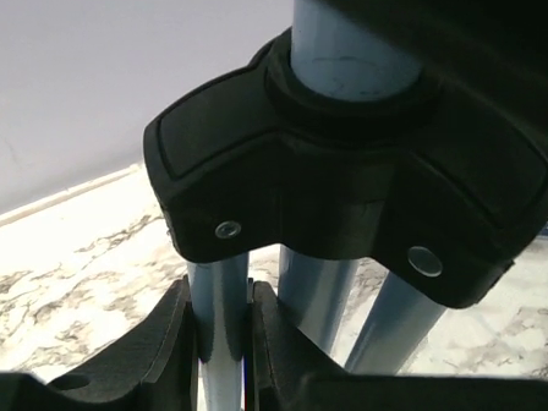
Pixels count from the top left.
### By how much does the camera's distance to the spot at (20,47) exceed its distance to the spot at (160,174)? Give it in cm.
32.2cm

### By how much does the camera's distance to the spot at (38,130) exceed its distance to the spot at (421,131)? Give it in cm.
37.7cm

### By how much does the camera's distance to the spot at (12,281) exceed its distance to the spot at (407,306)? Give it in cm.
32.6cm

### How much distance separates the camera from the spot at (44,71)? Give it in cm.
42.8cm

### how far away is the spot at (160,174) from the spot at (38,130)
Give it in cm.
43.8cm

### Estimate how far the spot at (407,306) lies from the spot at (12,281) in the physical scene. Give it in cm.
43.0cm

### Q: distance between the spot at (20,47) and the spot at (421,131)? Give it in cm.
42.2cm

